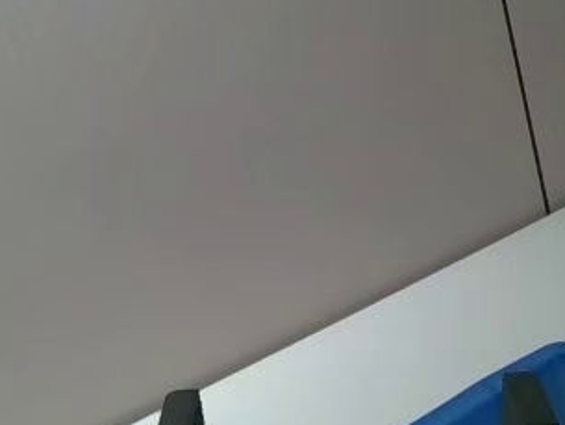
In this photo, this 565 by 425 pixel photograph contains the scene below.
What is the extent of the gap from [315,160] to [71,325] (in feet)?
0.725

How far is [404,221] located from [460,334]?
0.119 metres

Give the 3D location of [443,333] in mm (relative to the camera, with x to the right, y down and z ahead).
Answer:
(121, 90, 551)

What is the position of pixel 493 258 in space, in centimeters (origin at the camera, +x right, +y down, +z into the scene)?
(18.3, 4.0, 62.9)

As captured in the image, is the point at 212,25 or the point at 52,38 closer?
the point at 52,38

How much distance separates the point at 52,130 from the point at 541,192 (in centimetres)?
43.1

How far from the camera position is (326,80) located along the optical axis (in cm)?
56.7

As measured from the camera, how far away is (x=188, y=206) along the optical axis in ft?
1.815

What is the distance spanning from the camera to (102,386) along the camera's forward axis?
565 millimetres

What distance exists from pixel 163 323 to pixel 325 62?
236 millimetres

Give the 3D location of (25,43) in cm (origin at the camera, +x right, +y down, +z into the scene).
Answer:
(-17.1, -11.3, 48.6)

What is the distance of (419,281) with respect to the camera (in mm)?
632

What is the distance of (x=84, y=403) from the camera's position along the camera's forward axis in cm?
56.3

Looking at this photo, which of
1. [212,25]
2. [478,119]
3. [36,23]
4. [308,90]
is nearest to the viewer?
[36,23]

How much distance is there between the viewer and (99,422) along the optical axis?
0.571 m

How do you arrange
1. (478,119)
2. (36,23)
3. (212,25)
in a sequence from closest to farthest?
(36,23) < (212,25) < (478,119)

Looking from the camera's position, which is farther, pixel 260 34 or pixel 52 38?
pixel 260 34

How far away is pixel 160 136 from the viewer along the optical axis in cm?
53.3

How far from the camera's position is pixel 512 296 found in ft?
1.857

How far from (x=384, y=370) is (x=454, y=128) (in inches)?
8.52

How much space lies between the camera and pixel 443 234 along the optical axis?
641mm

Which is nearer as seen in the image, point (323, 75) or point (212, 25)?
point (212, 25)

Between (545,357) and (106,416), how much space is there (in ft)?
1.122
